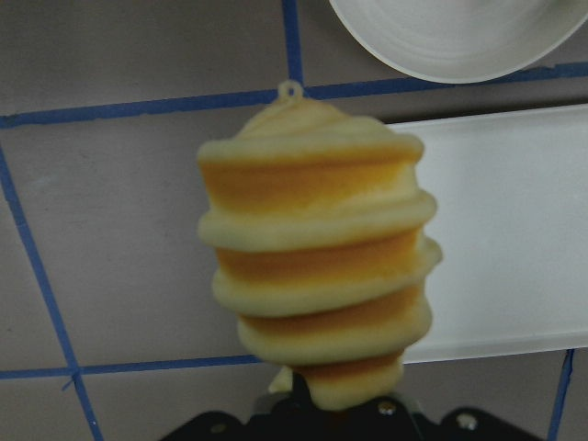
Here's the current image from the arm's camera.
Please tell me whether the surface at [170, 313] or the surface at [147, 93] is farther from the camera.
the surface at [170, 313]
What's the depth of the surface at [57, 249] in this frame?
36.5 centimeters
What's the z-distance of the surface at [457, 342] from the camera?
39.6 centimeters
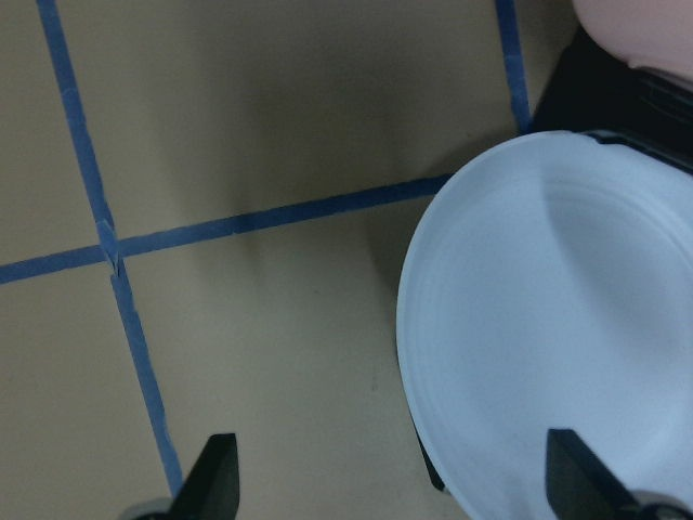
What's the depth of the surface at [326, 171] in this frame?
27.9 centimeters
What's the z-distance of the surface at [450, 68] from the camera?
27.3 centimeters
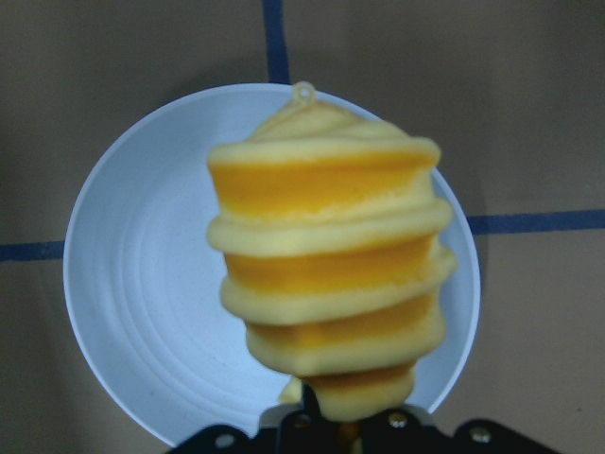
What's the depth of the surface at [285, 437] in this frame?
10.8 centimeters
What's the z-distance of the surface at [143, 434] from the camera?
27.0 centimeters
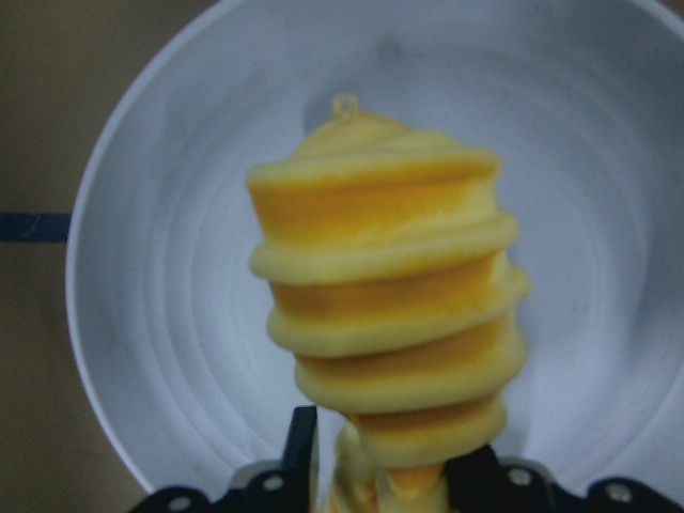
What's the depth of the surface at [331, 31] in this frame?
13.5 centimeters
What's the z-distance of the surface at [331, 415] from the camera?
17.1 centimeters
